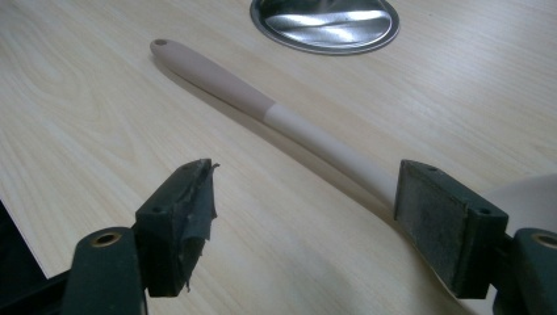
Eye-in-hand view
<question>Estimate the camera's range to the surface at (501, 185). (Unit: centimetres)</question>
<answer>approx. 17.2 centimetres</answer>
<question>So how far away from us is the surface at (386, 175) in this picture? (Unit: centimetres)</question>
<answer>approx. 16.1 centimetres</answer>
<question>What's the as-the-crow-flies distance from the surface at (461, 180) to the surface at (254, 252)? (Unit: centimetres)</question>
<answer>approx. 13.2 centimetres</answer>
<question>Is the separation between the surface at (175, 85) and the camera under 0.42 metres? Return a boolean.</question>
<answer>true</answer>
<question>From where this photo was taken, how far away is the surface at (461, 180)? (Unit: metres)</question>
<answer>approx. 0.173 metres</answer>
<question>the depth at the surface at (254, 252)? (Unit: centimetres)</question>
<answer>approx. 14.1 centimetres</answer>
